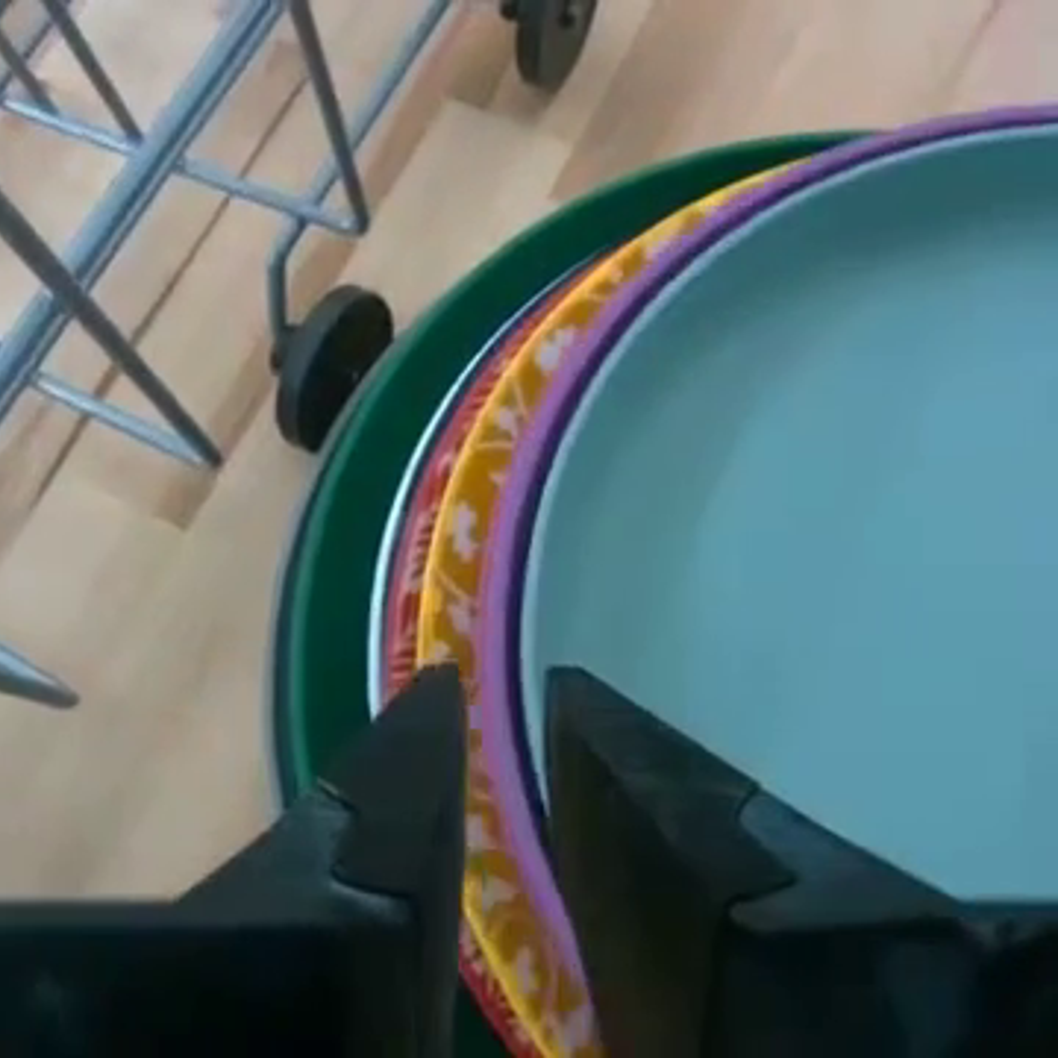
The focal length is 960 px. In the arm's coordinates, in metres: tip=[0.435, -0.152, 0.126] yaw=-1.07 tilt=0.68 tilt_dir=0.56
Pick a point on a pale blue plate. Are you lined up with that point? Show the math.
Pale blue plate: at (941, 501)
Where the gripper would land if lowered straight down: (494, 789)
Error right in the image: about 0.079 m
Error up in the image: about 0.043 m
Image right, in the arm's axes = (cos(yaw), sin(yaw)) = (cos(-1.07), sin(-1.07)) = (0.480, -0.877)
Image up, in the arm's axes = (-sin(yaw), cos(yaw)) = (0.877, 0.480)
Move = error right * image right + error up * image up = 0.079 * (0.480, -0.877) + 0.043 * (0.877, 0.480) = (0.076, -0.049) m
New position = tip + move = (0.435, -0.152) + (0.076, -0.049) = (0.511, -0.201) m
Distance to move = sqrt(0.076^2 + (-0.049)^2) = 0.090 m
Lined up (within 0.02 m)? 0.090 >= 0.02, so no
